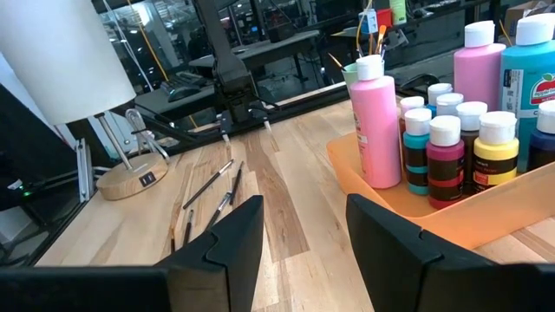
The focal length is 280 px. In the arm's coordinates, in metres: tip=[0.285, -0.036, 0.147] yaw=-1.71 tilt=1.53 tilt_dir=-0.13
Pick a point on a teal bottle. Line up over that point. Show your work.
Teal bottle: at (529, 57)
Going straight down, the gripper lands: below the picture
Gap right in the picture ≈ 0.228 m
Gap up in the picture ≈ 0.189 m
Picture right, in the arm's axes = (cos(yaw), sin(yaw)) = (cos(-1.71), sin(-1.71)) = (-0.139, -0.990)
Picture up, in the arm's axes = (-sin(yaw), cos(yaw)) = (0.990, -0.139)
Move = gap right × picture right + gap up × picture up = 0.228 × (-0.139, -0.990) + 0.189 × (0.990, -0.139) = (0.155, -0.252) m
New position = tip + move = (0.285, -0.036) + (0.155, -0.252) = (0.440, -0.288) m
Length of the move = √(0.155² + (-0.252)²) = 0.296 m
Lined up to begin with (within 0.02 m)? 0.296 ≥ 0.02, so no
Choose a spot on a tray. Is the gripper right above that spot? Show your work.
Tray: at (515, 204)
Going straight down, the gripper lands: below the picture
Gap right in the picture ≈ 0.160 m
Gap up in the picture ≈ 0.109 m
Picture right, in the arm's axes = (cos(yaw), sin(yaw)) = (cos(-1.71), sin(-1.71)) = (-0.139, -0.990)
Picture up, in the arm's axes = (-sin(yaw), cos(yaw)) = (0.990, -0.139)
Move = gap right × picture right + gap up × picture up = 0.160 × (-0.139, -0.990) + 0.109 × (0.990, -0.139) = (0.086, -0.174) m
New position = tip + move = (0.285, -0.036) + (0.086, -0.174) = (0.371, -0.210) m
Length of the move = √(0.086² + (-0.174)²) = 0.194 m
Lined up (within 0.02 m)? 0.194 ≥ 0.02, so no
